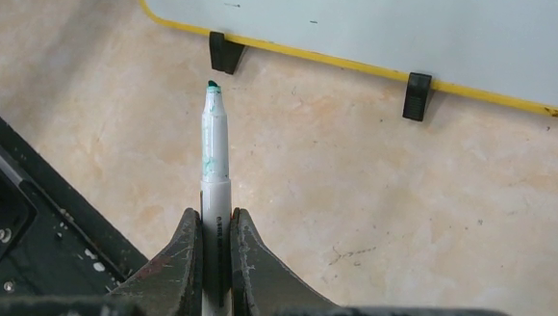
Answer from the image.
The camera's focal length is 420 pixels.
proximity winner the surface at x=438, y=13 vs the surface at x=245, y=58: The surface at x=438, y=13.
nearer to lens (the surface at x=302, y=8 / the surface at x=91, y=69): The surface at x=302, y=8.
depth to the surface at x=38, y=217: 37.8 cm.
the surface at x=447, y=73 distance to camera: 26.1 cm.
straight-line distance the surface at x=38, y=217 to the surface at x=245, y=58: 25.0 cm.
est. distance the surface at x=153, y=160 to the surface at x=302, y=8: 17.8 cm.
